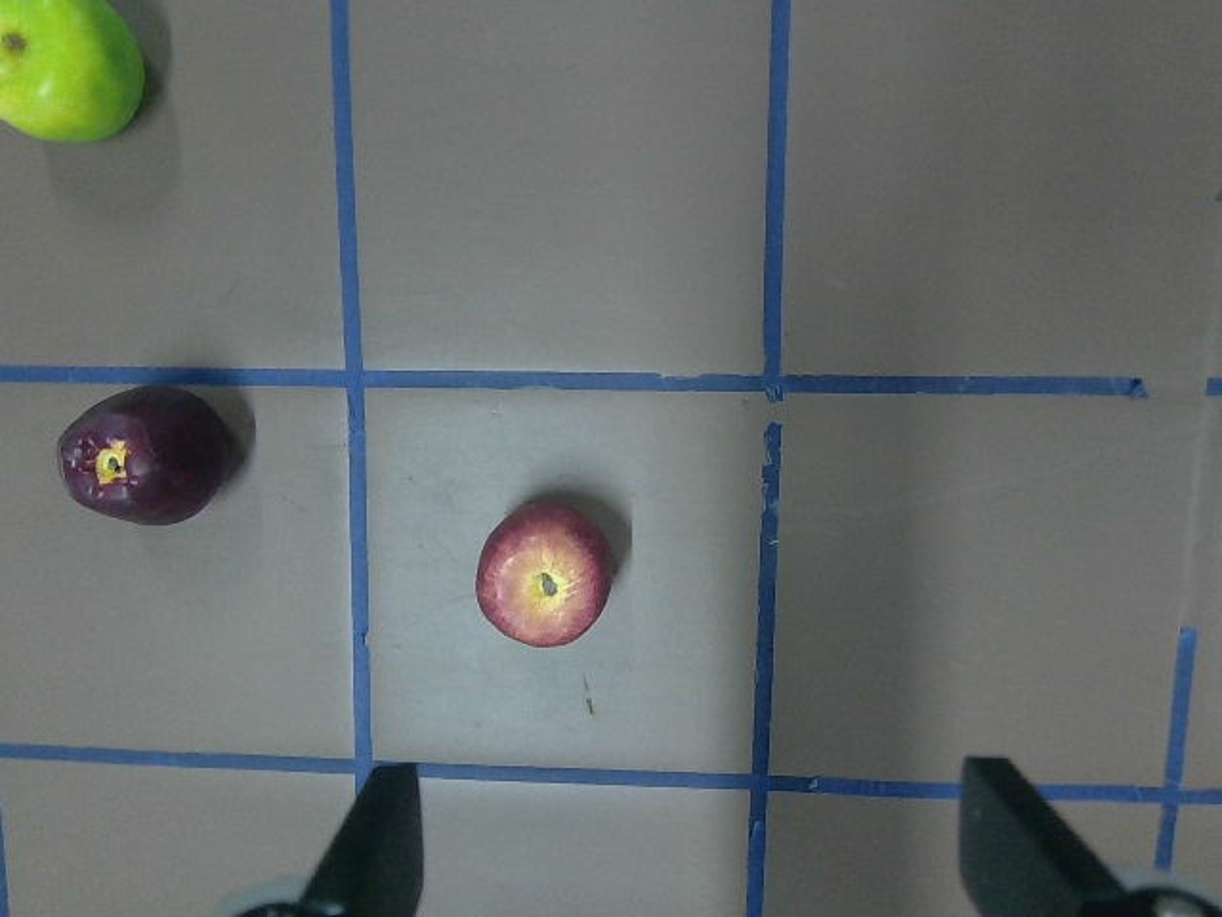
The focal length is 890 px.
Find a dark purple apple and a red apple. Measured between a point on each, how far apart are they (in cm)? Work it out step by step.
Dark purple apple: at (144, 453), depth ≈ 44.4 cm
Red apple: at (545, 574), depth ≈ 46.2 cm
Offset across the image ≈ 21.0 cm
Depth offset = 46.2 - 44.4 = 1.8 cm
Total distance = √(offset across the image² + depth offset²) = √(21.0² + 1.8²) = 21.1 cm
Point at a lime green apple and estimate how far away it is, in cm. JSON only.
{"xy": [67, 67], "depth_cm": 43.0}
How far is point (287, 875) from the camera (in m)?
0.55
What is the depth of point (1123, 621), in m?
0.51
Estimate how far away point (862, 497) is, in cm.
50.8
